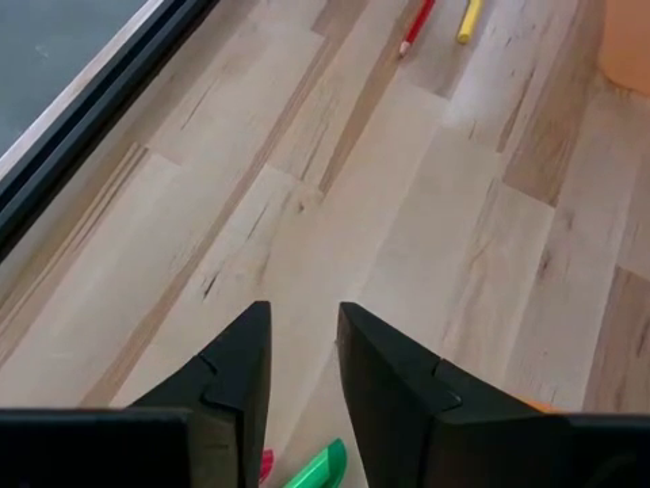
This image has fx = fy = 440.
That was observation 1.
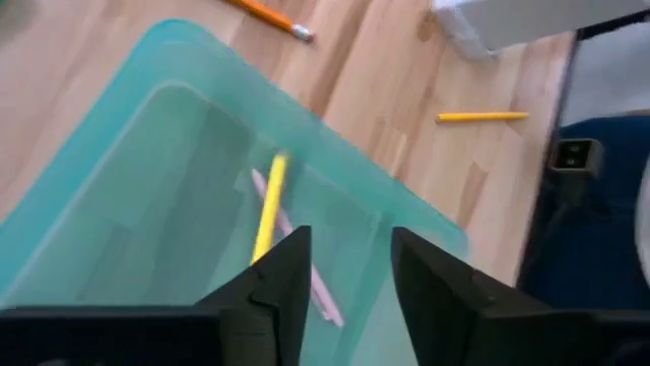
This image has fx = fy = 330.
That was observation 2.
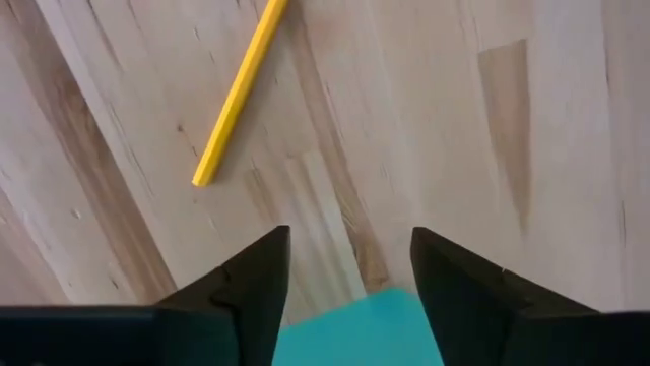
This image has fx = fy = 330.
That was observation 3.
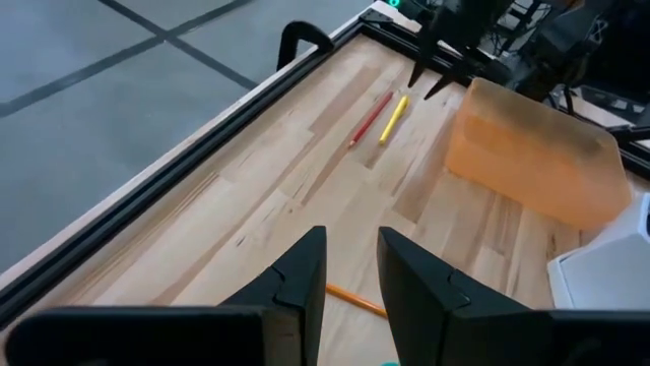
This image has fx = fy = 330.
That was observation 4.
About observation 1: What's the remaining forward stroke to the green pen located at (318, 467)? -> For the fingertips to be even with the green pen located at (318, 467), the arm must advance 2.6 inches.
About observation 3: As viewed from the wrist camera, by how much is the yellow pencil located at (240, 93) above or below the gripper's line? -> In the wrist view, the vertical jog that puts the tool tip in line with the yellow pencil located at (240, 93) is 1.7 inches up.
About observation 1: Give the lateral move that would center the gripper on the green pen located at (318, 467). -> To be in line with the green pen located at (318, 467), the fingertips should slide 0.5 inches right.
